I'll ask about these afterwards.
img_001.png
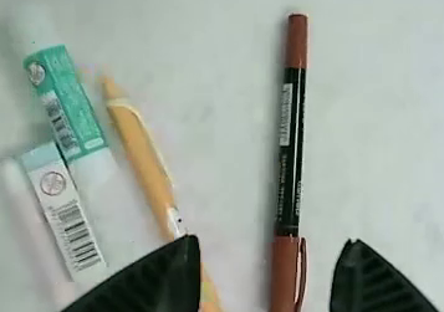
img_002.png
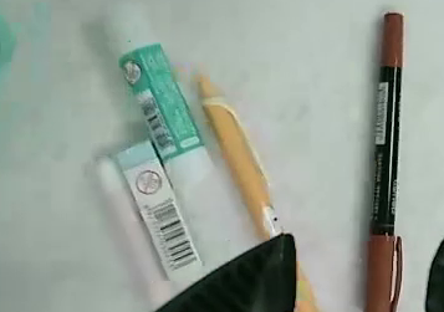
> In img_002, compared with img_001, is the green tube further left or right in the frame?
Right
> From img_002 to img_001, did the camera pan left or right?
Right
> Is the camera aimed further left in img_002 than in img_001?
Yes
